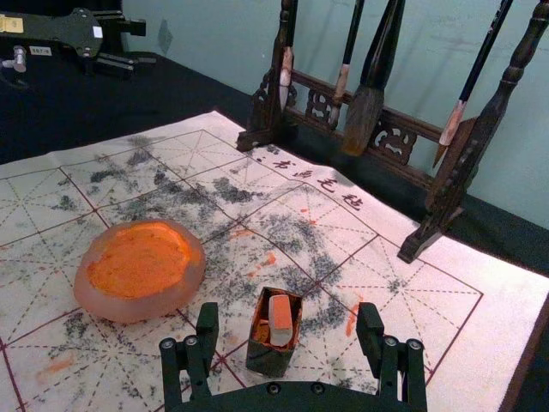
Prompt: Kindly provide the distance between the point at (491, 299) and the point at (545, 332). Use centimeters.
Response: 3.9

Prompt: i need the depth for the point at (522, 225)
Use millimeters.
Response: 368

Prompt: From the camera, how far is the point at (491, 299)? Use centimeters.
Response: 27.7

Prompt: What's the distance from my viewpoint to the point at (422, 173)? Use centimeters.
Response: 32.6

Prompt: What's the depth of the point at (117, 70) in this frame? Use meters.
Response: 0.352

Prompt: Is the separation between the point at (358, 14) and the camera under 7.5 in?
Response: nope

